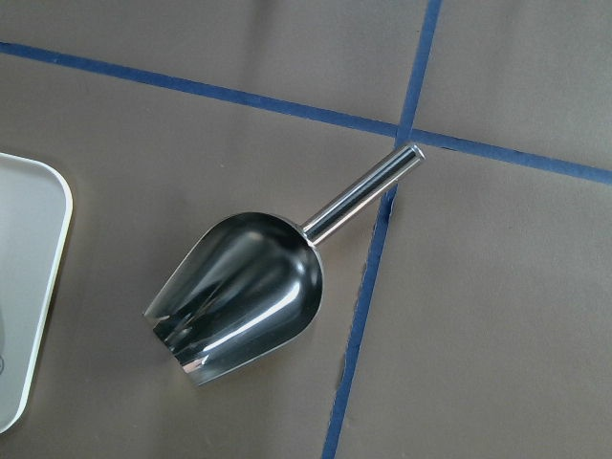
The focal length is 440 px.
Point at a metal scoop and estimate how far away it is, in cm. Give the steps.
Location: (245, 291)
Opposite edges: (169, 348), (420, 150)
Size in the image = √((420 − 169)² + (348 − 150)²) = 320 px
Actual size ≈ 23.7 cm
Depth = focal length × actual size / size in the image = 440 × 23.7 / 320 = 32.6 cm
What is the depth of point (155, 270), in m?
0.356
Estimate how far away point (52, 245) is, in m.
0.354
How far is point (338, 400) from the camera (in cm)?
34.6
